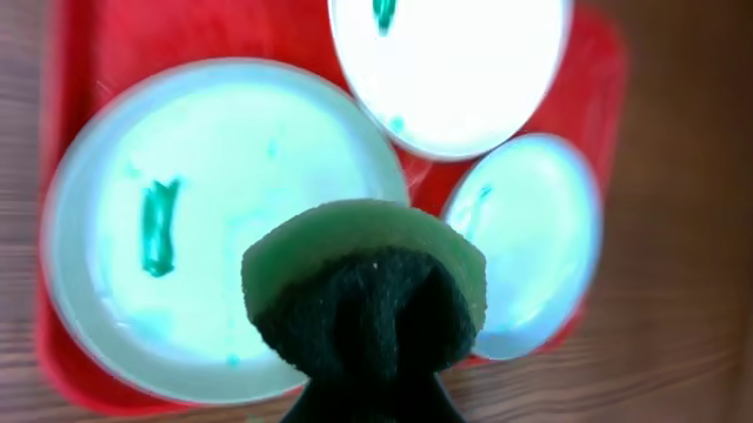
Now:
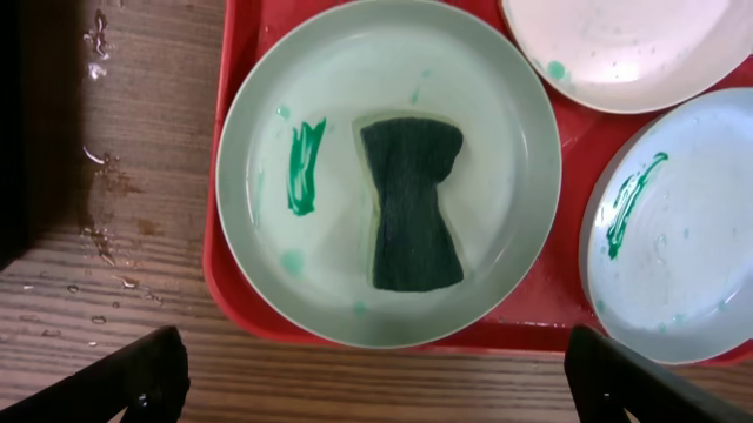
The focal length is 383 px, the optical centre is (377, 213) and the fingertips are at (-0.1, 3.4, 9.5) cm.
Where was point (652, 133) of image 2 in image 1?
[475, 174]
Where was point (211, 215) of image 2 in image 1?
[46, 293]
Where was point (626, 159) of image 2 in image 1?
[458, 196]
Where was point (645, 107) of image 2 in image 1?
[468, 151]
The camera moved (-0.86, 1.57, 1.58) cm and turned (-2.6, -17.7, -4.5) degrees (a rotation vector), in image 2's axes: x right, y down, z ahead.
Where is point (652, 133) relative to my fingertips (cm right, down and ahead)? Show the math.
In image 1: (475, 174)
Lens distortion: small, but the point shifts too little to triangulate reliably
Depth ≈ 22.8 cm
Right of the camera ≈ 16.6 cm
Down from the camera ≈ -4.8 cm
Offset = (right, down, depth) − fingertips = (16.6, -4.8, 22.8) − (-0.1, 3.4, 9.5) = (16.7, -8.2, 13.3) cm
Is that point where the fingertips would close? no
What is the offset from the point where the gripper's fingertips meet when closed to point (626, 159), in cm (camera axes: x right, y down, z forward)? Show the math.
In image 1: (458, 196)
Lens distortion: small, but the point shifts too little to triangulate reliably
Depth ≈ 23.0 cm
Right of the camera ≈ 15.1 cm
Down from the camera ≈ -3.3 cm
Offset = (right, down, depth) − fingertips = (15.1, -3.3, 23.0) − (-0.1, 3.4, 9.5) = (15.2, -6.7, 13.5) cm
Is that point where the fingertips would close? no
